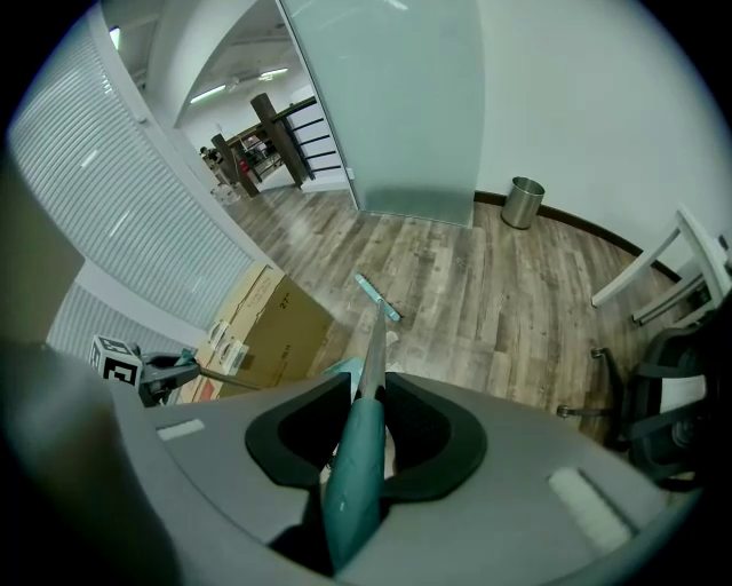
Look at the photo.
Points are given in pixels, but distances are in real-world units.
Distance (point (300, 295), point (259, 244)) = 136 centimetres.
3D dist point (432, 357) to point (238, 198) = 444 centimetres.
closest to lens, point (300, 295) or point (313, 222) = Point (300, 295).
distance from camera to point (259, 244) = 158 centimetres.
